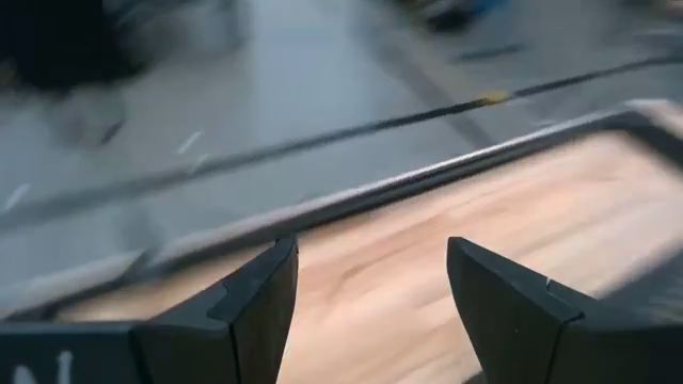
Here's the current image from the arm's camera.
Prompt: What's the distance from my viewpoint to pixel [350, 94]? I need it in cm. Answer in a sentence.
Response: From the viewpoint of this photo, pixel [350, 94] is 215.4 cm away.

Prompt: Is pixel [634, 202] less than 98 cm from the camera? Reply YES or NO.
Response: YES

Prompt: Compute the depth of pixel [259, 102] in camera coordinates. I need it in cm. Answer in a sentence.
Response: In camera coordinates, pixel [259, 102] has a depth of 200.3 cm.

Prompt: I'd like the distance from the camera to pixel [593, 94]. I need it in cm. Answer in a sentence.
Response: Measured from the camera, pixel [593, 94] is 245.4 cm away.

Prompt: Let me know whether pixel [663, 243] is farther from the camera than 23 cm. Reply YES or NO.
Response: YES

